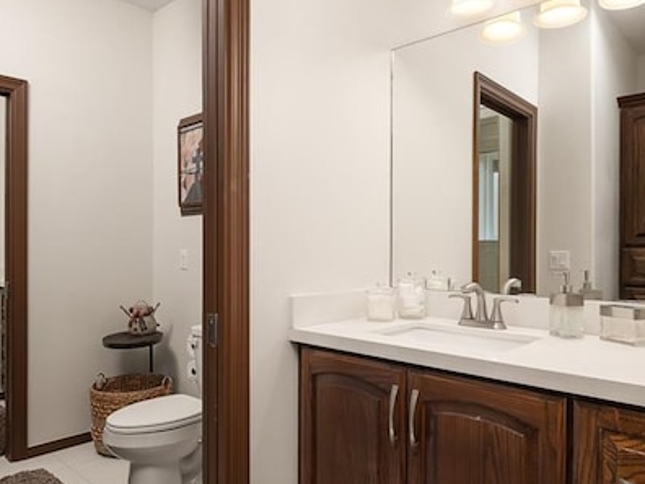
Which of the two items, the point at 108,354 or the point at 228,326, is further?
the point at 108,354

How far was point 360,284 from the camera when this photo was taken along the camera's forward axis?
6.30 feet

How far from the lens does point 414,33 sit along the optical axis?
203 cm

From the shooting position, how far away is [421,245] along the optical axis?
201 cm

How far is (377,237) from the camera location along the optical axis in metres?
2.01

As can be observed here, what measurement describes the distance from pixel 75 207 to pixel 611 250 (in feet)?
8.95

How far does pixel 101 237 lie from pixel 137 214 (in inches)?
10.5

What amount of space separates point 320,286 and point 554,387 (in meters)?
0.84

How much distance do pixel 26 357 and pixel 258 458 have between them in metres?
1.87

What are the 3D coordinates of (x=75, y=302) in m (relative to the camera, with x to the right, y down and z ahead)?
(-1.46, 0.36, 2.96)

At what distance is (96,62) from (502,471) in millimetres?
3044

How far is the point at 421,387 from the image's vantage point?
1325 millimetres

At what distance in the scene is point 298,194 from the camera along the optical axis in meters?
1.66

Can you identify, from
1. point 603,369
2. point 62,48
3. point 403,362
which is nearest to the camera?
point 603,369

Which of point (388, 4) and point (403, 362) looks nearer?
point (403, 362)

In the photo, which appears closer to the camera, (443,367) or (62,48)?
(443,367)

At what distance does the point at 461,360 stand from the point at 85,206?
2.53 meters

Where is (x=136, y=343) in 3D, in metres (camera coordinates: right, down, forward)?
(-1.06, 0.57, 2.83)

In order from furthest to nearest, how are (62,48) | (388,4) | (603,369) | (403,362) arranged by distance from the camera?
(62,48), (388,4), (403,362), (603,369)

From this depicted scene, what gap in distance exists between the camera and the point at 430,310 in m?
1.98

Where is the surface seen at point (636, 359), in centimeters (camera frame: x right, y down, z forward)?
(75, 28, 123)

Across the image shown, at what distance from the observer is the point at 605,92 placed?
161 centimetres

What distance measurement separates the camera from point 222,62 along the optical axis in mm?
1450
